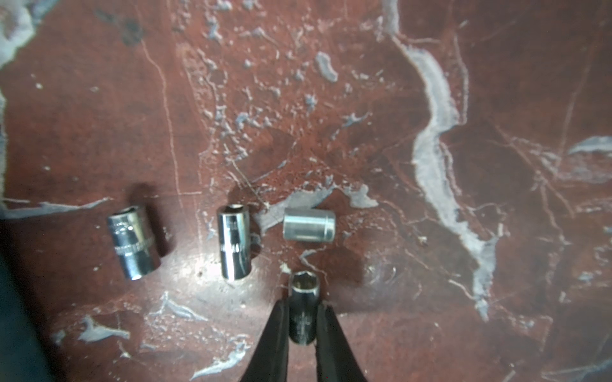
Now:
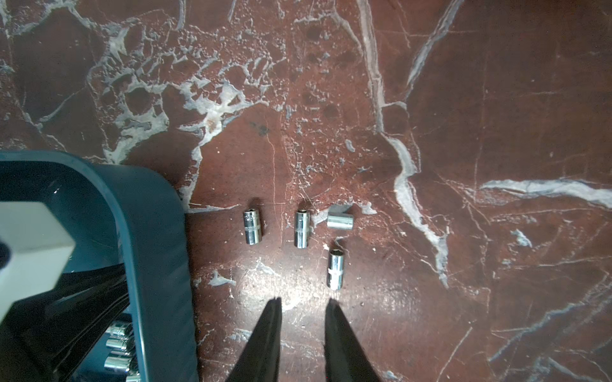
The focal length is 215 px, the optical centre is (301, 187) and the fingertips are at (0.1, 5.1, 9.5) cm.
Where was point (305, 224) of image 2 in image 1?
[243, 233]
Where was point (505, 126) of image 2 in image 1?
out of view
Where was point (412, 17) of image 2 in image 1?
out of view
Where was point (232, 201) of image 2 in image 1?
[93, 191]
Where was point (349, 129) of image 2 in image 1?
[325, 28]
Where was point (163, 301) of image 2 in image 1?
out of view
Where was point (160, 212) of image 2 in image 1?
out of view
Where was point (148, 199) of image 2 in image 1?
out of view
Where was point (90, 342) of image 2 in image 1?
out of view
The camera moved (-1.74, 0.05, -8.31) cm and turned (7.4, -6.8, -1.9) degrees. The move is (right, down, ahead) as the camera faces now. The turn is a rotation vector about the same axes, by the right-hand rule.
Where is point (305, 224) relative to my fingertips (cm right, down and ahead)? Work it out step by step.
In image 1: (243, 233)
Lens distortion: small
Without the rotation = (243, 233) rotated by (-7.4, 6.8, 1.9) degrees = (266, 260)
Shift in x = 266 - 305 = -39 px
Pixels from centre = 266 - 301 = -35 px
Depth = (focal length * move right - pixels from centre * move ahead) / shift = (215 * (-1.74) - (-35) * (-8.31)) / (-39) = (-374.1 - 290.85) / (-39) = -664.95 / (-39) = 17.1 cm
Right of the camera ≈ 0.4 cm
Down from the camera ≈ 2.7 cm
From the fingertips = (right, down, depth) - fingertips = (0.4, 2.7, 17.1) - (0.1, 5.1, 9.5) = (0.3, -2.4, 7.6) cm
If I closed now, would that point be between the fingertips? no
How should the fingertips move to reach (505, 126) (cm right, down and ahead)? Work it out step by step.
In image 1: out of view, so can't triangulate
Depth by eye ≈ 14.4 cm
Right of the camera ≈ 13.7 cm
Down from the camera ≈ -3.9 cm
From the fingertips = (right, down, depth) - fingertips = (13.7, -3.9, 14.4) - (0.1, 5.1, 9.5) = (13.6, -9.0, 4.9) cm
If I closed now, would that point be between the fingertips? no
